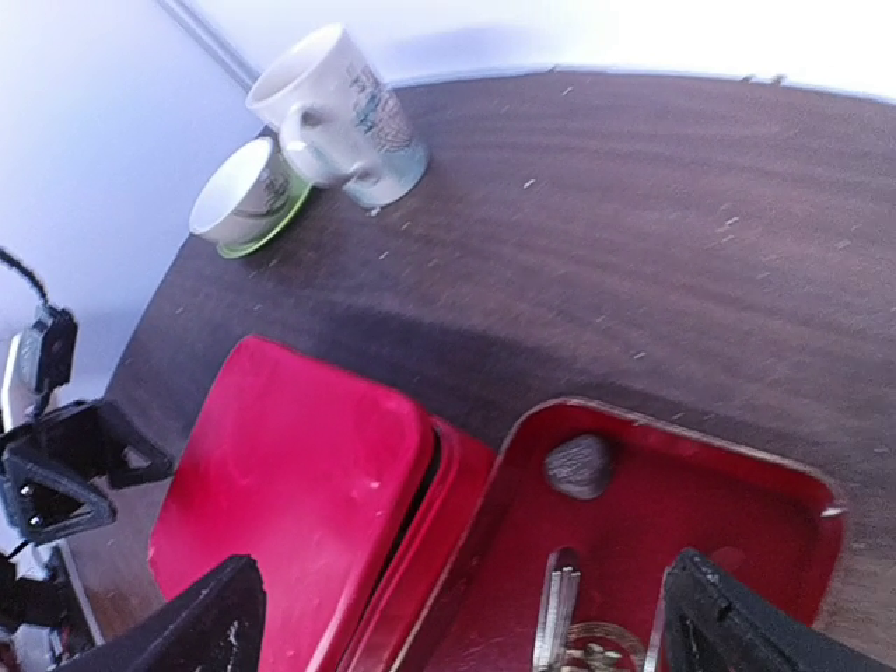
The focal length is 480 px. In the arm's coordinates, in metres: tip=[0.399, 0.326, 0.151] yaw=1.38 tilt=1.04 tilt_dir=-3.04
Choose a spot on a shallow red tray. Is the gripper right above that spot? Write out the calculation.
Shallow red tray: at (751, 510)
Spot straight below the gripper: (594, 585)
Error right in the image: about 0.077 m
Error up in the image: about 0.022 m
Image right, in the arm's axes = (cos(yaw), sin(yaw)) = (cos(1.38), sin(1.38)) = (0.190, 0.982)
Image up, in the arm's axes = (-sin(yaw), cos(yaw)) = (-0.982, 0.190)
Move = error right * image right + error up * image up = 0.077 * (0.190, 0.982) + 0.022 * (-0.982, 0.190) = (-0.007, 0.080) m
Target = tip + move = (0.399, 0.326) + (-0.007, 0.080) = (0.392, 0.406) m
Length of the move = sqrt((-0.007)^2 + 0.080^2) = 0.080 m
Lined up (within 0.02 m)? 0.080 >= 0.02, so no
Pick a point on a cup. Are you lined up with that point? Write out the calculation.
Cup: at (350, 139)
Spot straight below the gripper: (594, 585)
Error right in the image: about -0.109 m
Error up in the image: about 0.290 m
Image right, in the arm's axes = (cos(yaw), sin(yaw)) = (cos(1.38), sin(1.38)) = (0.190, 0.982)
Image up, in the arm's axes = (-sin(yaw), cos(yaw)) = (-0.982, 0.190)
Move = error right * image right + error up * image up = -0.109 * (0.190, 0.982) + 0.290 * (-0.982, 0.190) = (-0.305, -0.052) m
Target = tip + move = (0.399, 0.326) + (-0.305, -0.052) = (0.094, 0.274) m
Length of the move = sqrt((-0.305)^2 + (-0.052)^2) = 0.309 m
Lined up (within 0.02 m)? 0.309 >= 0.02, so no
